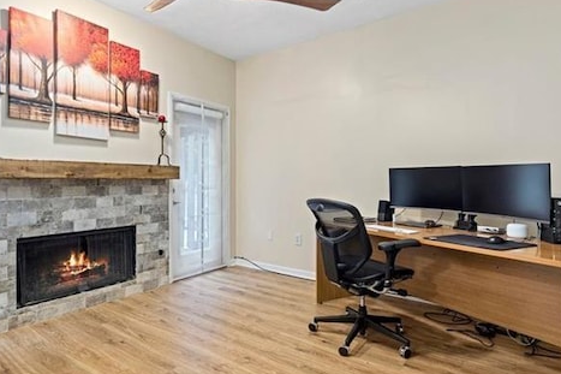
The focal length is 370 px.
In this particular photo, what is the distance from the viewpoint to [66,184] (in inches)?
120

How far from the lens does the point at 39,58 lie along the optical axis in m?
2.81

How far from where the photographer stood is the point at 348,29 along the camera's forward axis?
4046 mm

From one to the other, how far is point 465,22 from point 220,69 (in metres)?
2.71

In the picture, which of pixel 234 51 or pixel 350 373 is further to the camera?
pixel 234 51

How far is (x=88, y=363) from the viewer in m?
2.23

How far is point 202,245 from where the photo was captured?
460cm

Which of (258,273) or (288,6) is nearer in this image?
(288,6)

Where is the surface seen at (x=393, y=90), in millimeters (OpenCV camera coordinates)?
(1089, -945, 3814)

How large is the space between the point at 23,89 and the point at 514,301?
12.8 feet

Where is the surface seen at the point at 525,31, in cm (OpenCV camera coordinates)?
(189, -121, 315)

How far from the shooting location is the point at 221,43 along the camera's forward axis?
14.3 ft

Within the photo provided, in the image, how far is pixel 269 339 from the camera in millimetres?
2706

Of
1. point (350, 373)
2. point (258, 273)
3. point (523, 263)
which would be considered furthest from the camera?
point (258, 273)

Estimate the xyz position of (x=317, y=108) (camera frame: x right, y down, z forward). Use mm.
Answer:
(407, -890, 4325)

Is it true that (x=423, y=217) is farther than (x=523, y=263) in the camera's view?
Yes

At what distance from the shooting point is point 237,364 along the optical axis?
2.33 meters

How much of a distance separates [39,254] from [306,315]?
229cm

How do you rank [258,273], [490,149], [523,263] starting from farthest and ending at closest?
[258,273], [490,149], [523,263]

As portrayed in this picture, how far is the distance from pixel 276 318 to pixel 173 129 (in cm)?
232

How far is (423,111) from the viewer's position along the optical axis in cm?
366

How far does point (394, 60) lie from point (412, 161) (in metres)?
1.01

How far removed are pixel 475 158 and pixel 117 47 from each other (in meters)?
3.39
